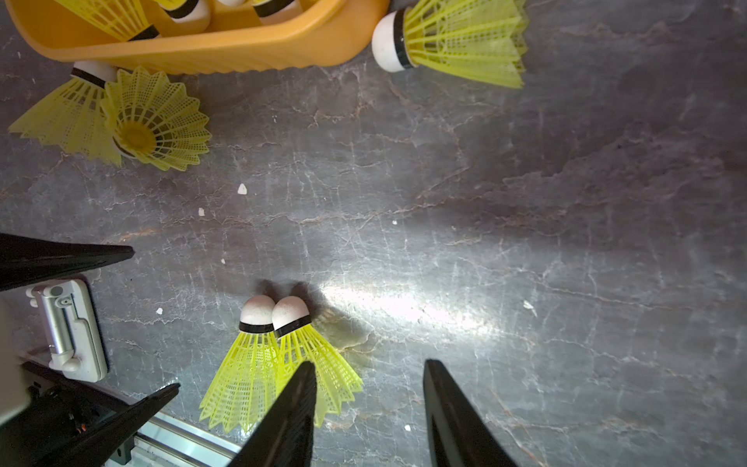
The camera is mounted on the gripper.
Identify whether the end effector should move up or down in the wrist image to point at the corner shuttlecock at <239, 397>. Answer: Nudge it down.
tcp to the corner shuttlecock at <239, 397> along the approach axis, how far
[cm] Answer: Estimated 5.1 centimeters.
What left-right shift would put the TCP in line with the corner shuttlecock at <239, 397>, in cm? Answer: Best guess: 9.1 centimeters to the left.
